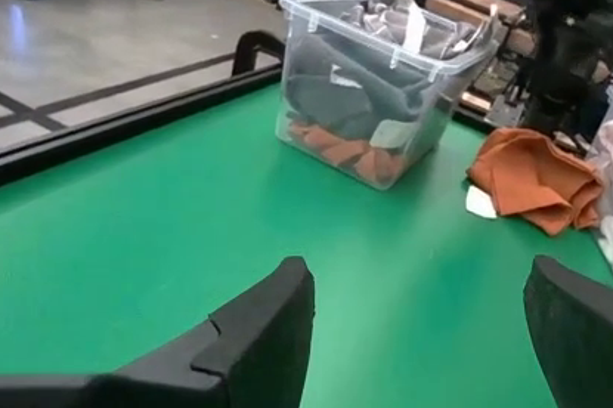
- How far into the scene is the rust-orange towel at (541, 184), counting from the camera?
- around 58.0 cm
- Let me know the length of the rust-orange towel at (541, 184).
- around 15.9 cm
